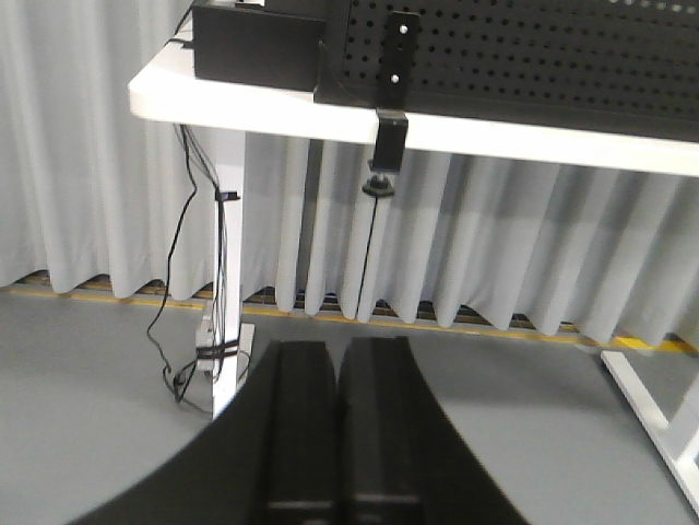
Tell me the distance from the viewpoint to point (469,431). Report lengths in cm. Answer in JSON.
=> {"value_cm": 128.9}
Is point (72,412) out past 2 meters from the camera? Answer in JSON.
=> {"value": false}
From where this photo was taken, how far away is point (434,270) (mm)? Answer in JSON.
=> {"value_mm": 1548}
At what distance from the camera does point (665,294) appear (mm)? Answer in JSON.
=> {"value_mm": 1579}
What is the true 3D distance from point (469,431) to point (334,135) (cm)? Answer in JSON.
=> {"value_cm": 98.6}
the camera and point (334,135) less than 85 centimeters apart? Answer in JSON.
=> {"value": true}
